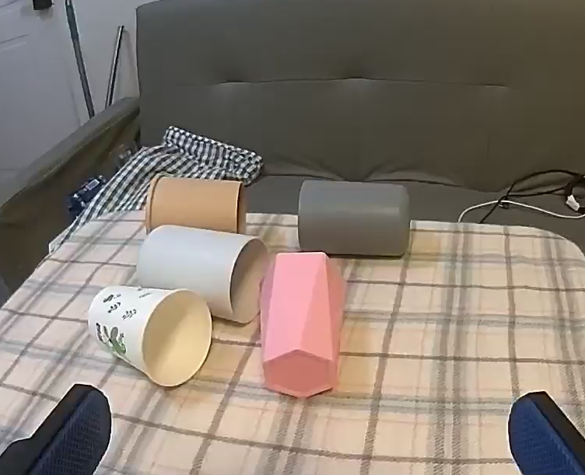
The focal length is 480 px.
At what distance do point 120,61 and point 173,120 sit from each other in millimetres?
310

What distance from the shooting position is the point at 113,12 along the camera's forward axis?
1.22m

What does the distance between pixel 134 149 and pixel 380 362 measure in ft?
3.41

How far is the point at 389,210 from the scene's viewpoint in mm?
426

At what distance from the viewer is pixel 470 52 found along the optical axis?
2.982ft

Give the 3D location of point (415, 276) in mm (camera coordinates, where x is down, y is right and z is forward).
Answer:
(36, 113, 431)

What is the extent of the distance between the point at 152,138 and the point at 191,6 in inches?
14.26

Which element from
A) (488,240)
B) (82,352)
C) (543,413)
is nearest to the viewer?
(543,413)

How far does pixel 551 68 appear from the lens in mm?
859

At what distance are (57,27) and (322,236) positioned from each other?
1.34 m

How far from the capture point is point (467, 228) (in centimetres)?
49.1

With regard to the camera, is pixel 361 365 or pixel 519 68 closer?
pixel 361 365

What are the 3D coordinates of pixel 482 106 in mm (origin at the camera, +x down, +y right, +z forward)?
(-283, 403, 940)

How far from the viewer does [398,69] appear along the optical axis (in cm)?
97.2

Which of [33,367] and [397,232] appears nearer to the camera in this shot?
[33,367]

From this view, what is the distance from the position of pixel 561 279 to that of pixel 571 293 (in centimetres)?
2.2

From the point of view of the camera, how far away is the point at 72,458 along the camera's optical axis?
0.08m

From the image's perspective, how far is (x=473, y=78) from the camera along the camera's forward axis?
925 mm

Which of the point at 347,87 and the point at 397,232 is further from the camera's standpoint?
the point at 347,87

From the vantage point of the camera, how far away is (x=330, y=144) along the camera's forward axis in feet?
3.55

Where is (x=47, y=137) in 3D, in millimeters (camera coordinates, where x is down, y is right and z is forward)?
(-363, -879, 1538)

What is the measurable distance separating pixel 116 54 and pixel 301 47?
575 millimetres

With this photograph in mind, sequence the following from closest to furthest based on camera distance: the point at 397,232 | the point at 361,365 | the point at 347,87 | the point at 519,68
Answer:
the point at 361,365 → the point at 397,232 → the point at 519,68 → the point at 347,87
